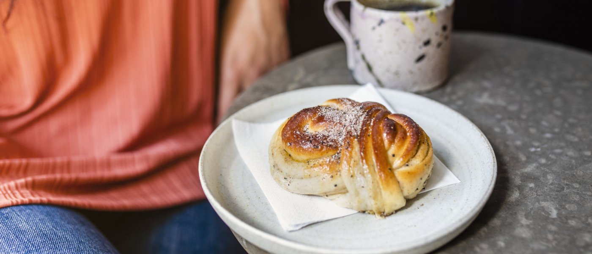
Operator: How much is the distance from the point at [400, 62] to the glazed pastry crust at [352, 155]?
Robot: 185 mm
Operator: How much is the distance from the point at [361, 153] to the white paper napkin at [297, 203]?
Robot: 58 mm
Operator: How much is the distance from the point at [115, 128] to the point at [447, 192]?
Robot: 339 mm
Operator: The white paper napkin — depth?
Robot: 424 mm
